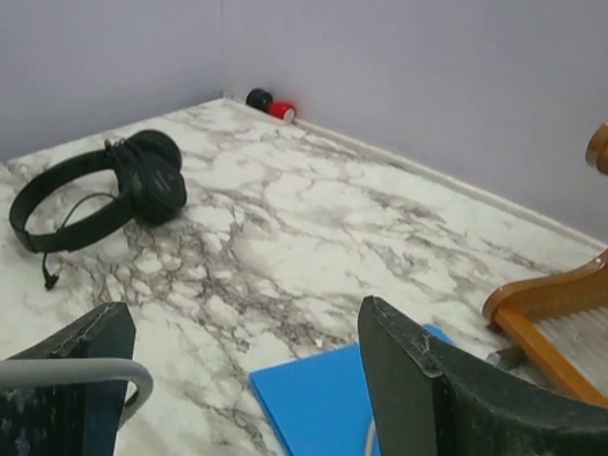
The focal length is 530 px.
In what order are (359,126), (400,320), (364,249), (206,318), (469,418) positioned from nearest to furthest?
1. (469,418)
2. (400,320)
3. (206,318)
4. (364,249)
5. (359,126)

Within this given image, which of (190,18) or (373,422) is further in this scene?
(190,18)

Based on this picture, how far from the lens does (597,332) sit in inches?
17.52

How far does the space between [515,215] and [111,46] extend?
0.568m

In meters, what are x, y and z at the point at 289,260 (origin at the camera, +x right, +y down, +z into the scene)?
(-0.014, 0.030, 0.496)

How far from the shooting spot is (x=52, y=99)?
0.690m

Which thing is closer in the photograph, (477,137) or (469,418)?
(469,418)

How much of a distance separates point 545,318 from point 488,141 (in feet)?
0.810

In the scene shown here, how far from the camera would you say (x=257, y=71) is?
838 millimetres

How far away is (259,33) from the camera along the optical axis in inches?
31.71

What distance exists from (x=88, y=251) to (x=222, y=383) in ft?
0.674

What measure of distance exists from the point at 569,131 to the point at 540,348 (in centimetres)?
26.9

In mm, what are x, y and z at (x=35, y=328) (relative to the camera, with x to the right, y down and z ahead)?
(-209, 78, 395)

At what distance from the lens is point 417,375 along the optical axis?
0.296ft

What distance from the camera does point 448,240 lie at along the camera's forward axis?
0.548m

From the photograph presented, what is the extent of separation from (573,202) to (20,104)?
2.194 ft

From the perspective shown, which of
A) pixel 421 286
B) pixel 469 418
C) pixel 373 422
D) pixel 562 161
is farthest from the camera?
pixel 562 161

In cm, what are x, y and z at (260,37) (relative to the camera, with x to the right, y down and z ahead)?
(-6.6, -28.9, 80.7)

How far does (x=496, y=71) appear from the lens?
587 millimetres

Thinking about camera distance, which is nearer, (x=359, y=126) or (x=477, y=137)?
(x=477, y=137)

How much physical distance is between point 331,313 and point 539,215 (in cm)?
30.2

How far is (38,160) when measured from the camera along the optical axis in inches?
24.72

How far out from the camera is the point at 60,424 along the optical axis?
92 millimetres
